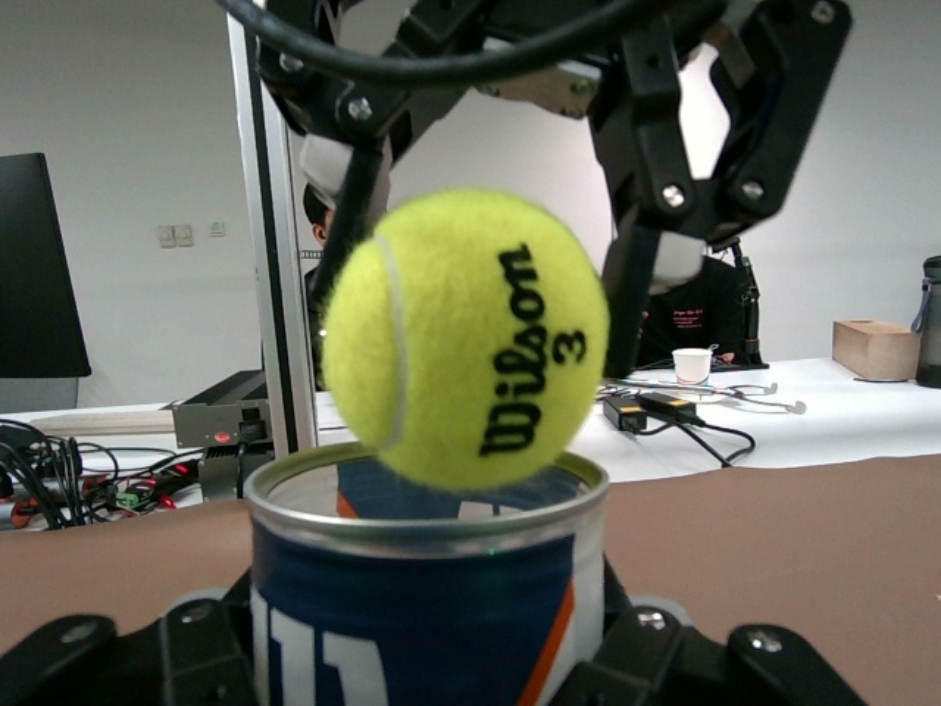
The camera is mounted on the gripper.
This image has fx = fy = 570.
Q: If a crop box centered on the monitor near <40, 330> were slid until it was centered on the ball near <465, 324>, would it slide right or left?
A: right
Q: A horizontal line sweeps up the photo from the bottom edge. Which of the ball near <465, 324> or the can near <403, 594> does it touch first?
A: the can
Q: If the ball near <465, 324> and the monitor near <40, 330> swapped places, would the ball near <465, 324> look smaller to the camera afterward?
A: yes
Q: With two side-by-side cameras at this spot, which would have the smaller pixel offset between views: the ball near <465, 324> or the monitor near <40, 330>?
A: the monitor
Q: To bring the monitor near <40, 330> toward the ball near <465, 324>, should the gripper drag it rightward in the image?
A: yes
